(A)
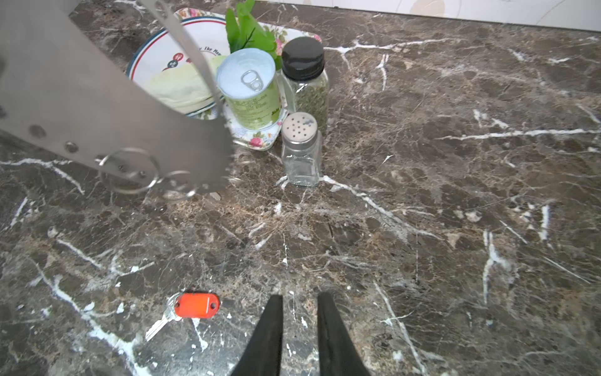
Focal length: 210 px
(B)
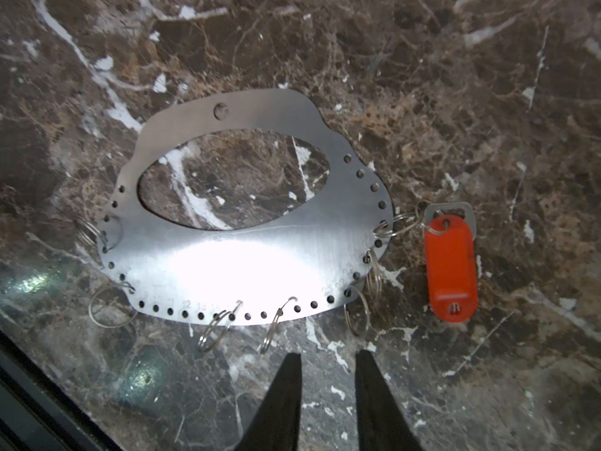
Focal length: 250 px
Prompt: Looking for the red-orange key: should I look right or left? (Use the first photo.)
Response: left

